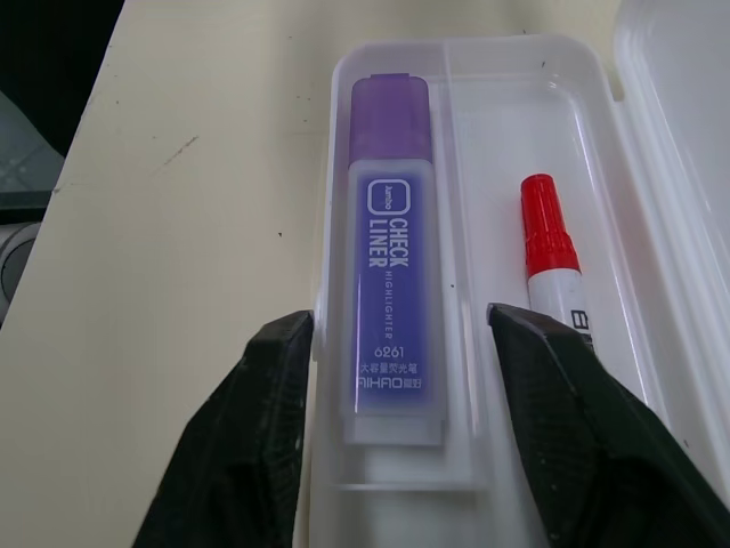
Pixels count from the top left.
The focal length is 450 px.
Would you say the spot at (128, 79) lies more than 100 mm from where the camera is?
Answer:
yes
Distance of the spot at (441, 500) from the lens, in millimeters? Leave out the unit.
Answer:
111
Which is farther out, the spot at (679, 195) or the spot at (340, 61)?
Answer:
spot at (340, 61)
Between the spot at (679, 195) and the spot at (128, 79), what's the distance, in millimeters? Leave out the unit.
Answer:
199
Between the spot at (441, 500) and the spot at (185, 298), how far is it, in millimeters? Leave out the unit.
Answer:
94
the depth at the spot at (472, 373), in millimeters? Leave out the unit.
Answer:
123
